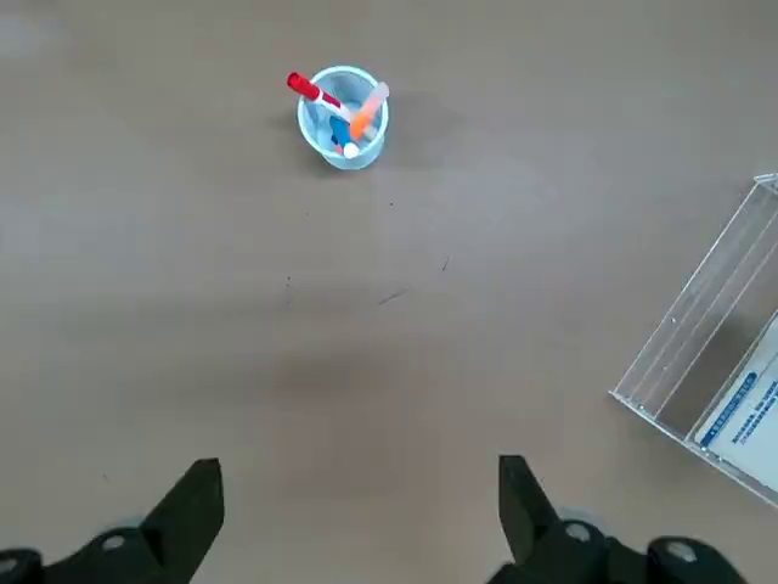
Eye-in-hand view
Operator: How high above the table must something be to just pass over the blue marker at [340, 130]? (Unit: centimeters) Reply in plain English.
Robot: Its top is 12.0 centimetres up.
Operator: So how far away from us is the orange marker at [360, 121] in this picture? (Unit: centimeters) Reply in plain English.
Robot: The orange marker at [360, 121] sits about 48.4 centimetres away.
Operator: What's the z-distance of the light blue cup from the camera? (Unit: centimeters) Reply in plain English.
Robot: Depth: 48.8 centimetres.
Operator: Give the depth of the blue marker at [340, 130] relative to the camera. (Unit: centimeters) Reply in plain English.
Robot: About 50.3 centimetres.
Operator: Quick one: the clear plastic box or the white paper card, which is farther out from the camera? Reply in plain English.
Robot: The clear plastic box is further away.
